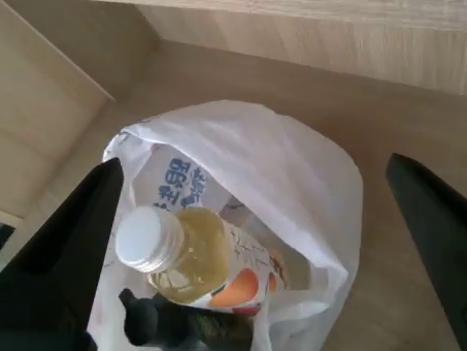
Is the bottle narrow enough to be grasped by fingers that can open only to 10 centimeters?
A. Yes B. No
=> A
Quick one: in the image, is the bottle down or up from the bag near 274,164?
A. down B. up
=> A
